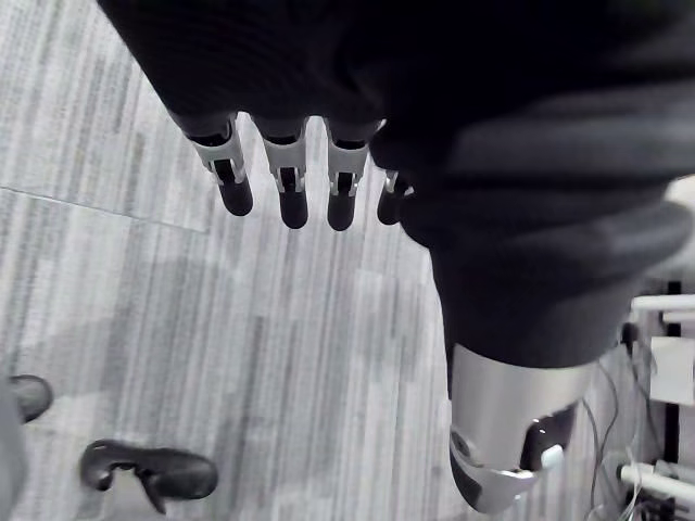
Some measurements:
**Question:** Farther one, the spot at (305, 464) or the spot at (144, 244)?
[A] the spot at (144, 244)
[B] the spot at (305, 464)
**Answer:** B

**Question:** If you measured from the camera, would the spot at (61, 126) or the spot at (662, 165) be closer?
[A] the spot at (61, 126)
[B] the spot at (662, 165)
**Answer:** B

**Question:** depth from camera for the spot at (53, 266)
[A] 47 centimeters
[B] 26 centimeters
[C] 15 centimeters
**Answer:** A

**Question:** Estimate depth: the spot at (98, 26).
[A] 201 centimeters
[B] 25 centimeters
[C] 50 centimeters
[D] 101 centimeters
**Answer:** C

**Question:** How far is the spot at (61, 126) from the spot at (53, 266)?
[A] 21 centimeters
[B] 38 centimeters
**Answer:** A

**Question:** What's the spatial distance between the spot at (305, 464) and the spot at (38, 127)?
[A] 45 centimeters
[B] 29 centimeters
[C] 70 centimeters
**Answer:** C

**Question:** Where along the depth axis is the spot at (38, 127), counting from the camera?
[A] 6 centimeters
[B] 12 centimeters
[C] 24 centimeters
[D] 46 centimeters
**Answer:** D

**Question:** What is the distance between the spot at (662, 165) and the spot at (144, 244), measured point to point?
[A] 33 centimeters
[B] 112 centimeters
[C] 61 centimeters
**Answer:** C

